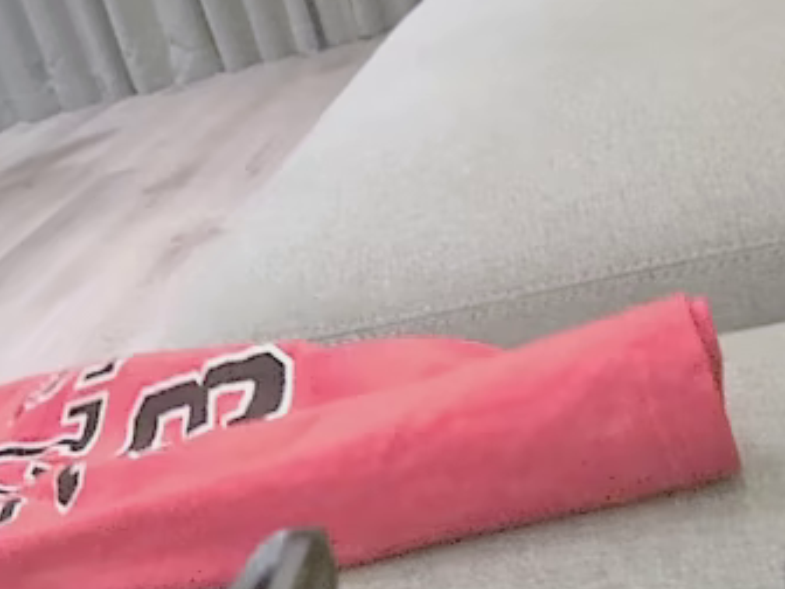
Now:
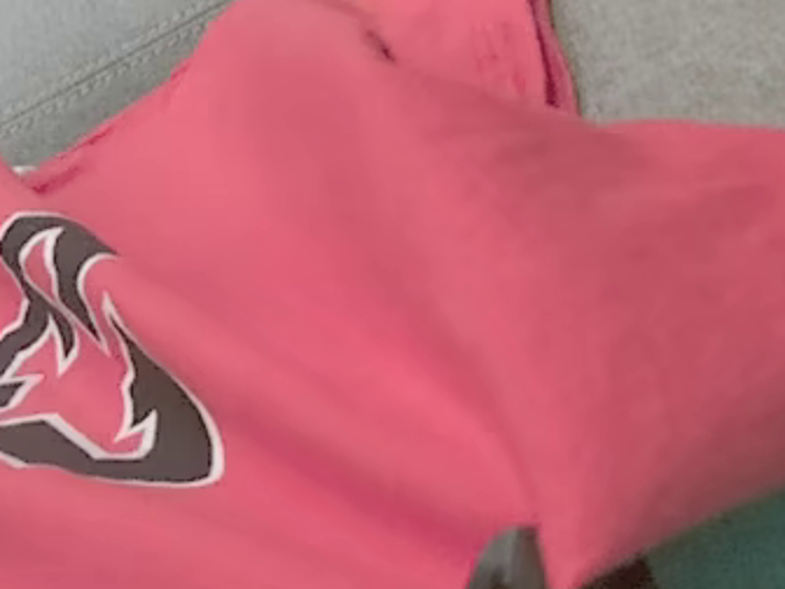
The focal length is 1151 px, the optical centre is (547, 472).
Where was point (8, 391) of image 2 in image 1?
out of view
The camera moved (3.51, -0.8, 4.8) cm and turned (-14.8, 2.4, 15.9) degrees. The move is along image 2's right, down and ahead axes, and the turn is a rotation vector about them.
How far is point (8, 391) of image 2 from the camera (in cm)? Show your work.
In image 1: out of view, so can't triangulate
Depth by eye ≈ 22.7 cm
